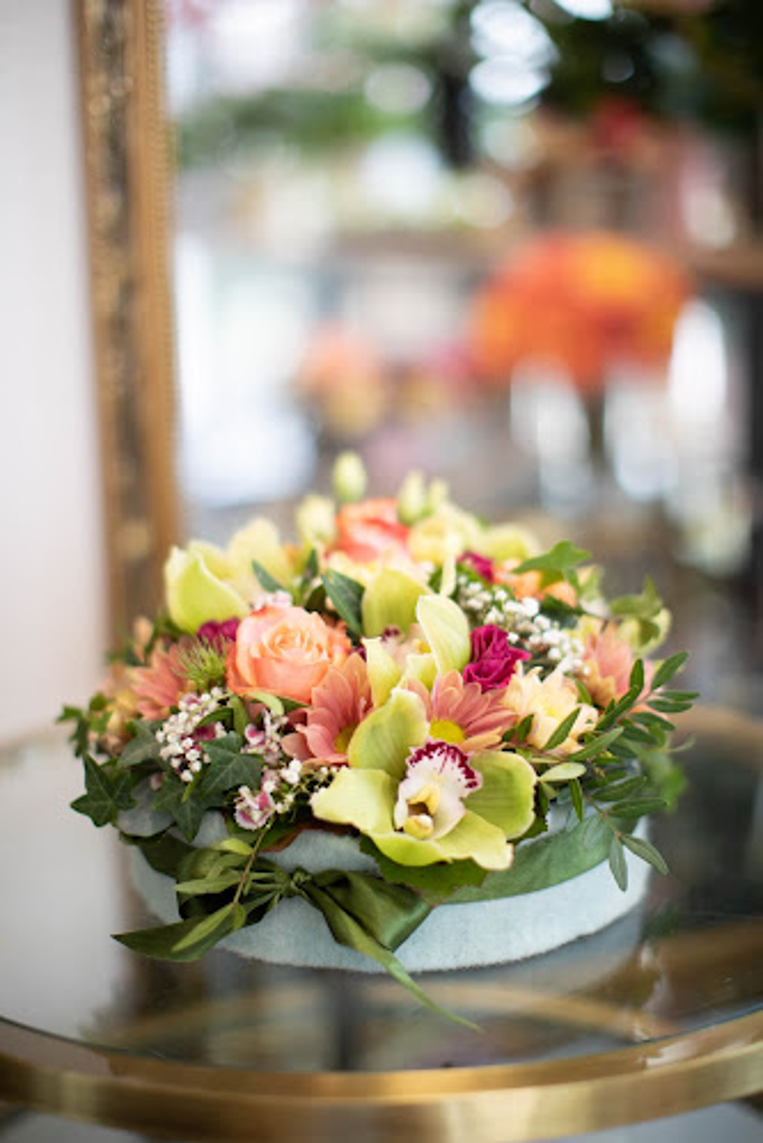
Tell me the distance between the green cymbidium orchid near (427, 791) and the floral arrangement near (379, 718). 40 mm.
how far the green leaf near (541, 864) from the surface at (202, 983) 171 mm.
How far off is the surface at (287, 635) from the surface at (590, 878)? 192 mm.
Depth-wise, which is further back, the surface at (434, 539) or the green cymbidium orchid near (427, 791)? The surface at (434, 539).
